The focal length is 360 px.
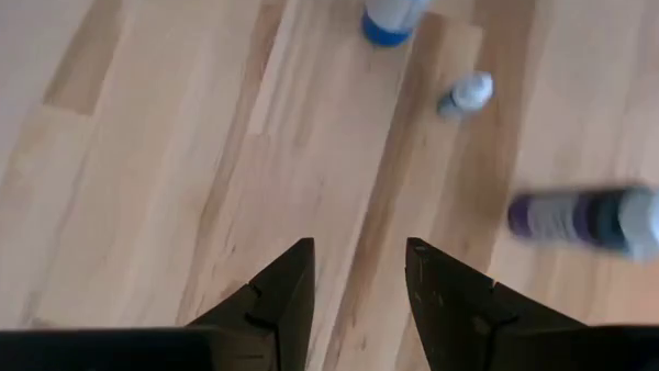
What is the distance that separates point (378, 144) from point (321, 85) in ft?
0.174

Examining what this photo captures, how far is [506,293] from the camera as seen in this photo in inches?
2.70

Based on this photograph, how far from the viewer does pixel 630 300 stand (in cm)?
23.6

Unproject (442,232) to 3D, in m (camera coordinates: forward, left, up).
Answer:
(0.229, -0.073, -0.030)

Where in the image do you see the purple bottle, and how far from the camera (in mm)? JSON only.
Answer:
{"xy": [588, 216], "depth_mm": 167}

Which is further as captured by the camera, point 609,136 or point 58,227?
point 609,136

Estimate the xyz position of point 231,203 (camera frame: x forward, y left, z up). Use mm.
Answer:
(222, 61, -11)

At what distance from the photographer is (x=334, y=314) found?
0.222 meters

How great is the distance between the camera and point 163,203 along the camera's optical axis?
0.219m

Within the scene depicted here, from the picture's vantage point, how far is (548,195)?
0.676 feet

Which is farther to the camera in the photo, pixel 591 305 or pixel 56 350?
pixel 591 305

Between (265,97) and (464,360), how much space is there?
0.194 metres

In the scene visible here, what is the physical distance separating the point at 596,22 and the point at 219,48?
0.258m

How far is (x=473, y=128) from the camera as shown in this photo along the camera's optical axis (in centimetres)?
23.4

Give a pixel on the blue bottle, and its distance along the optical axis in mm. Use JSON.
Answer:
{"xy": [390, 18], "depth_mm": 198}

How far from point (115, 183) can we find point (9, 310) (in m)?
0.096

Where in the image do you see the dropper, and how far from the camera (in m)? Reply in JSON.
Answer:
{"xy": [466, 93], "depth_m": 0.198}

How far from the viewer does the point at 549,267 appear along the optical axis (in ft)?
0.763

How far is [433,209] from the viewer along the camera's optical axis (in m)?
0.229

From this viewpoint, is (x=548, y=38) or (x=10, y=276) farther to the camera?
(x=548, y=38)
